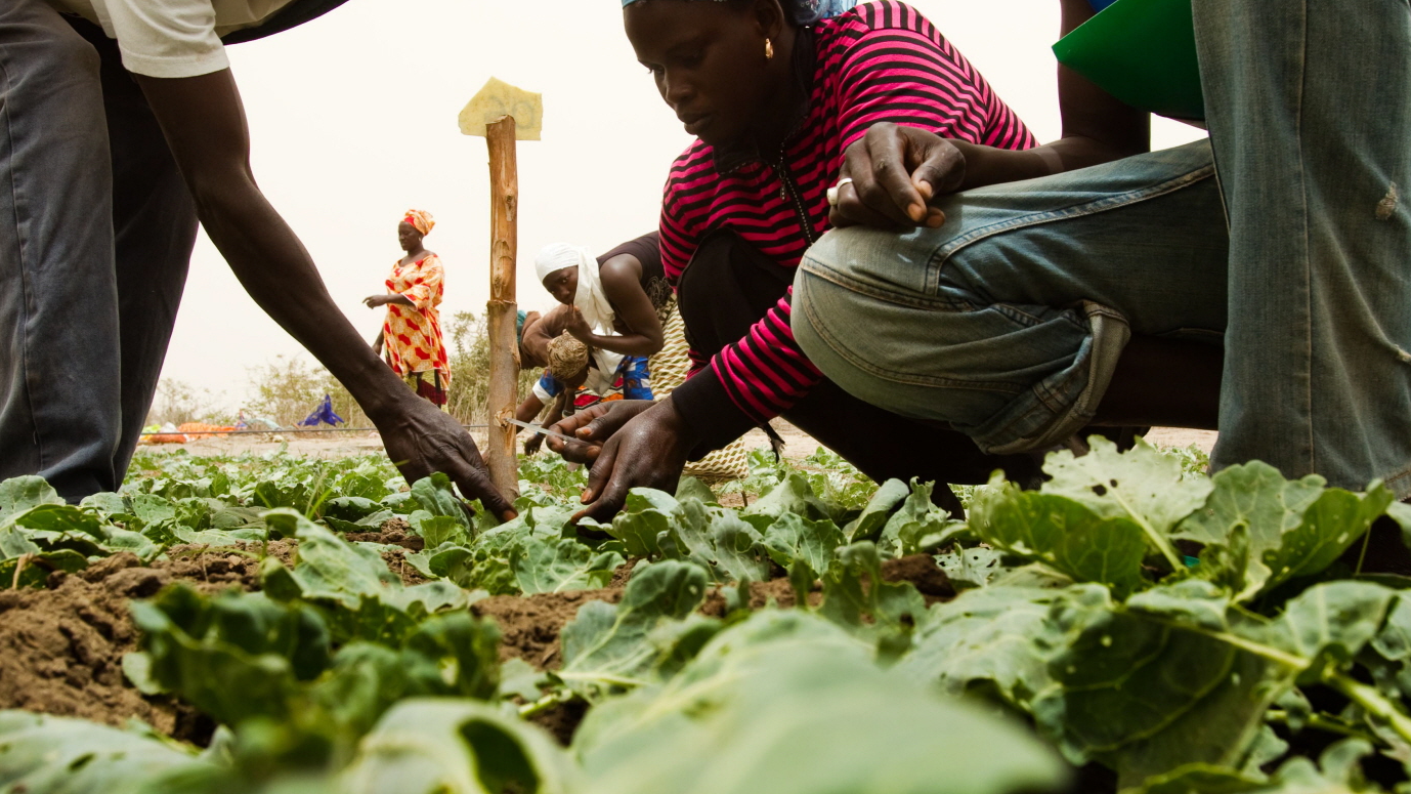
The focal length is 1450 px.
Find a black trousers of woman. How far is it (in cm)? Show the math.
Pixel: (825, 410)
Endpoints: (686, 266), (1030, 484)
Span in the image = sqrt((1030 - 686)^2 + (484 - 266)^2) = 407 px
Real span: about 58.1 cm
Depth = focal length * real span / span in the image = 1450 * 58.1 / 407 = 207.0 cm
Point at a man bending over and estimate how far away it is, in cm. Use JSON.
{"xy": [121, 29], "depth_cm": 180.5}
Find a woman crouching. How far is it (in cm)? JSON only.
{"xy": [772, 180], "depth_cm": 200.1}
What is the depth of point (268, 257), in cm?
190.6
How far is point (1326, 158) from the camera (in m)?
1.178
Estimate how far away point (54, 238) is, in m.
1.784
